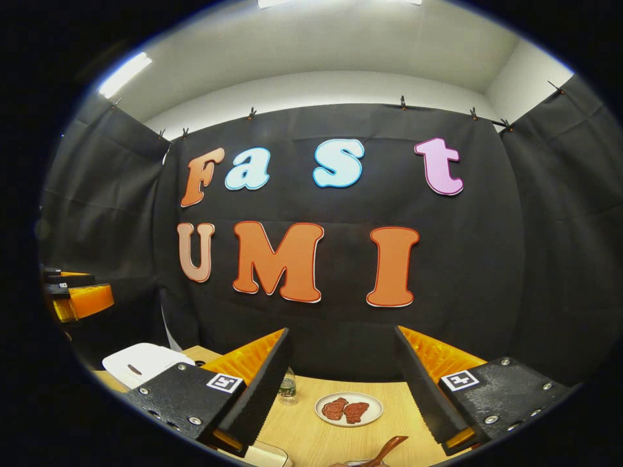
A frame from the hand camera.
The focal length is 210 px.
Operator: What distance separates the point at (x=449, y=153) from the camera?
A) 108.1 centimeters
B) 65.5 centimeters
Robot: B)
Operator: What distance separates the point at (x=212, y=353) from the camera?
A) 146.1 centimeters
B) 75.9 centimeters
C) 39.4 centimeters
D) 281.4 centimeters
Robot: B)
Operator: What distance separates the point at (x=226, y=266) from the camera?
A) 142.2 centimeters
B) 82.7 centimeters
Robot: B)
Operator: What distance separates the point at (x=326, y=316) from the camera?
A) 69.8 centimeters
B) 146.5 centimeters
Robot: A)
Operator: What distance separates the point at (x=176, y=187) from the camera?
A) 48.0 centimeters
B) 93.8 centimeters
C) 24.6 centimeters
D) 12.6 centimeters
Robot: B)
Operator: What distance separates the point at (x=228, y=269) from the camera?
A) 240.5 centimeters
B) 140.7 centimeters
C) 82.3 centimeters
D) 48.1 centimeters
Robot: C)
